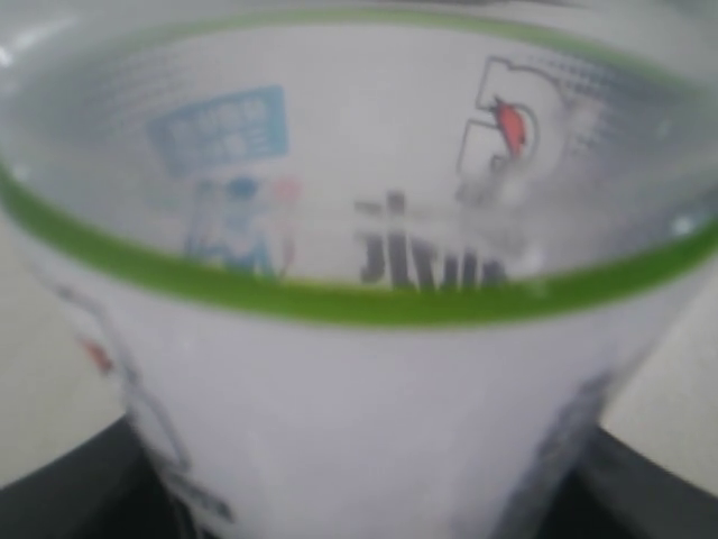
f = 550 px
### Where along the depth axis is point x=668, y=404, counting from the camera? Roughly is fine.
approximately 19 centimetres

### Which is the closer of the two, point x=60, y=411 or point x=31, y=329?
point x=60, y=411

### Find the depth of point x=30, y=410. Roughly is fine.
approximately 22 centimetres

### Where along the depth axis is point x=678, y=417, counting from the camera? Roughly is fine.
approximately 18 centimetres

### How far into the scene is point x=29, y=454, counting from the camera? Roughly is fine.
approximately 20 centimetres

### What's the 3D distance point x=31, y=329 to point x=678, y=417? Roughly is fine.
approximately 27 centimetres

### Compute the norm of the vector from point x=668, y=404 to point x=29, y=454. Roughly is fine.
approximately 22 centimetres

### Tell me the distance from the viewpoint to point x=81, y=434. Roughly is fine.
approximately 21 centimetres

